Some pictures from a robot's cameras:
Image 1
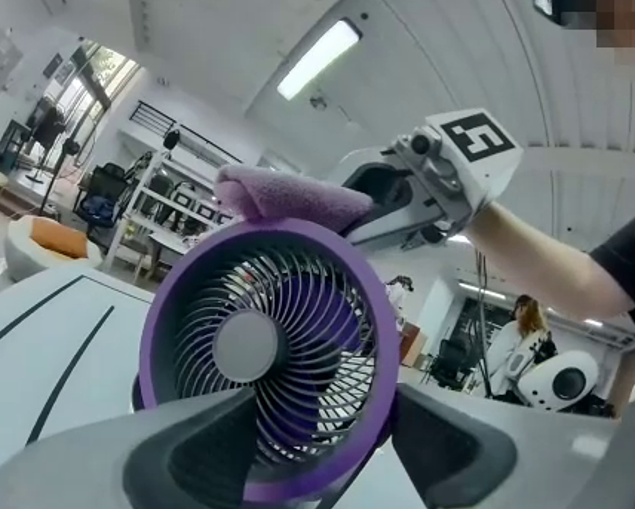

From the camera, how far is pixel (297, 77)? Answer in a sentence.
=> Pixel (297, 77) appears at a camera distance of 183 cm.
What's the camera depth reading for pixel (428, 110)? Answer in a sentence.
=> The distance between the lens and pixel (428, 110) is 191 cm.
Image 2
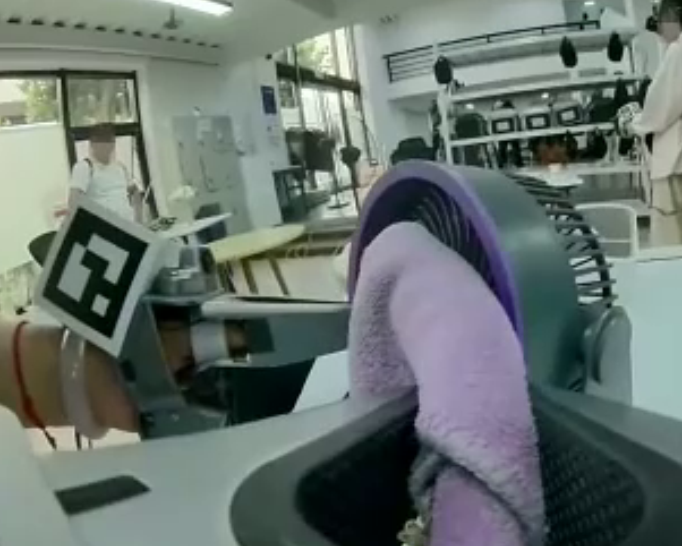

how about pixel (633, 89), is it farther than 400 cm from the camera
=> no
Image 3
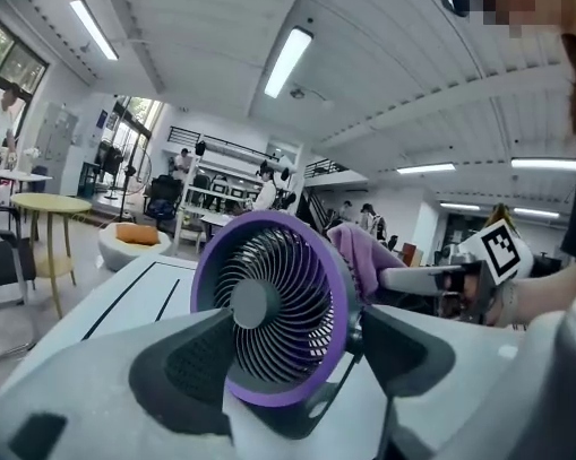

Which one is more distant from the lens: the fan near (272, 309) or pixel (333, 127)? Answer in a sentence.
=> Ranking the fan near (272, 309) and pixel (333, 127) by depth, the farther comes out as pixel (333, 127).
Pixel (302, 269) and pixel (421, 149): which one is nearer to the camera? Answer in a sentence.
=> Comparing how far pixel (302, 269) and pixel (421, 149) are from the camera, the nearer is pixel (302, 269).
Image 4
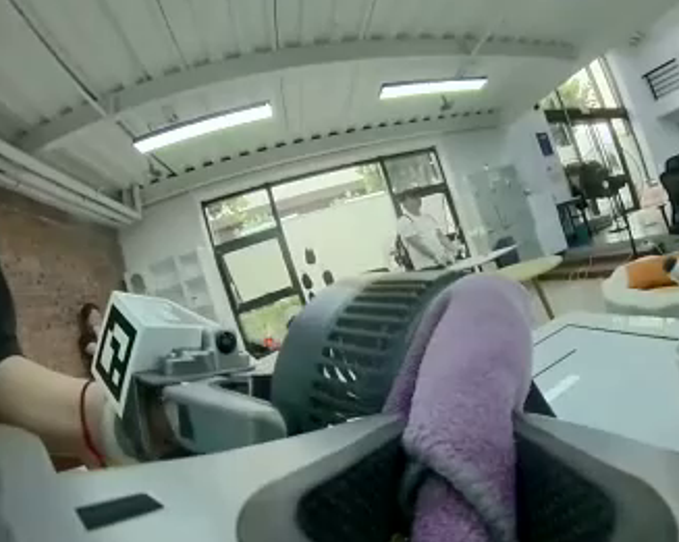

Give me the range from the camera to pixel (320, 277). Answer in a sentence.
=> The camera sees pixel (320, 277) at a depth of 462 cm.
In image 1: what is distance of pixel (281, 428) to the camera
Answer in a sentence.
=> Pixel (281, 428) sits 8 cm from the camera.
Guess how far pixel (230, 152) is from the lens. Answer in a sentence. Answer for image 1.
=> The range from the camera to pixel (230, 152) is 753 cm.
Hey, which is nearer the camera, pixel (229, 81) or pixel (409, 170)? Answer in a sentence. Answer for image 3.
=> Of pixel (229, 81) and pixel (409, 170), the camera is closer to pixel (229, 81).
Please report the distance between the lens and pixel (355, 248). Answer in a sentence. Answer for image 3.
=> The distance from the camera to pixel (355, 248) is 19 cm.
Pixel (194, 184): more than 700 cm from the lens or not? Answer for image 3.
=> no
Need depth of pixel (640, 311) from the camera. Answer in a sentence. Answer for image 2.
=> Seen from the camera, pixel (640, 311) lies at a depth of 27 cm.
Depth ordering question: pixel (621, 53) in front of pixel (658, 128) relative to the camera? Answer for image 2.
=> no
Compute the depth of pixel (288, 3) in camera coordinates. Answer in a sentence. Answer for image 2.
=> The depth of pixel (288, 3) is 302 cm.
